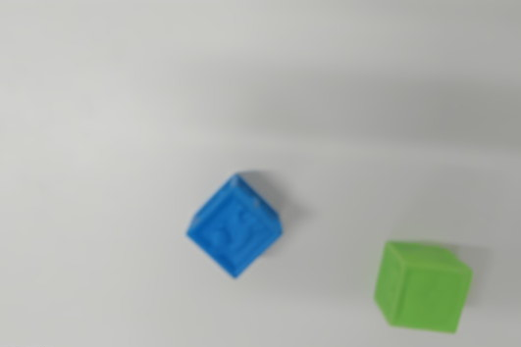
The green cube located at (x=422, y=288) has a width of 71 millimeters.
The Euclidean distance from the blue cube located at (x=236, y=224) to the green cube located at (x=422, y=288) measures 154 millimeters.
